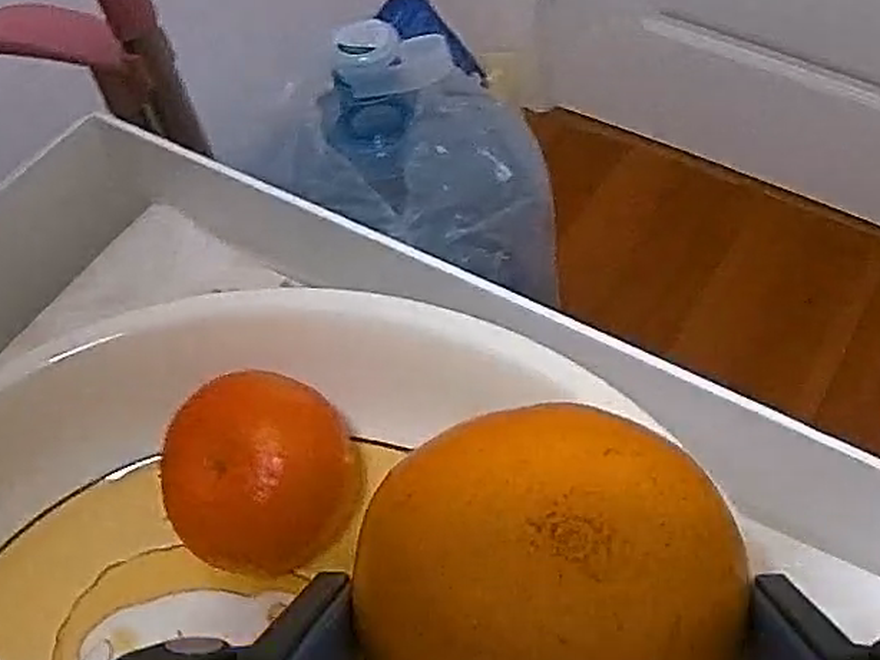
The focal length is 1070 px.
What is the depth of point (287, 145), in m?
0.897
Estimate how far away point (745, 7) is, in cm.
115.9
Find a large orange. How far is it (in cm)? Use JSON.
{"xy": [548, 570], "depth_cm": 12.0}
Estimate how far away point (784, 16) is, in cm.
114.1
